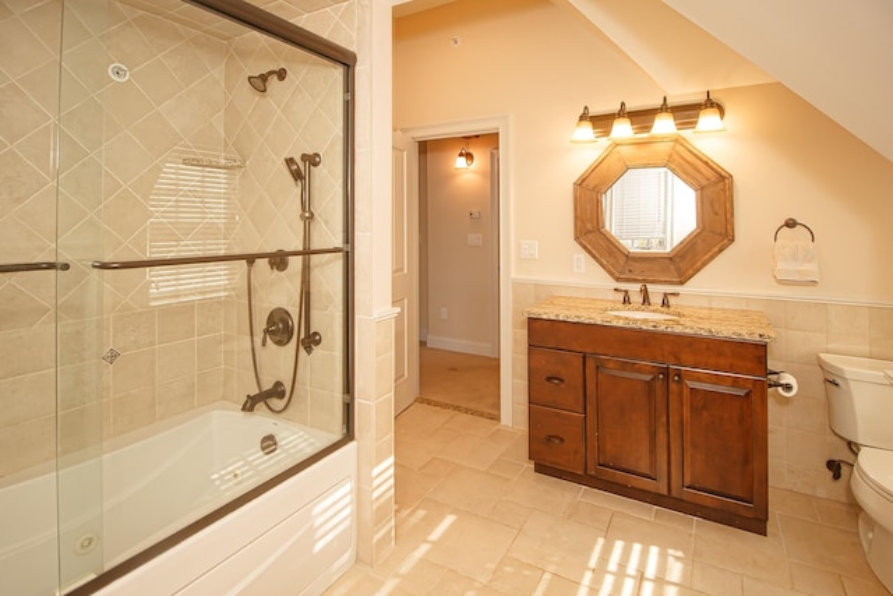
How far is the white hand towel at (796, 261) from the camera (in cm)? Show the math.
Edge pixels: (773, 261), (818, 261)
Real span ≈ 22.0 cm
Span in the image = 818 - 773 = 45 px
Focal length ≈ 480 px
Depth = focal length × real span / span in the image = 480 × 22.0 / 45 = 234.7 cm
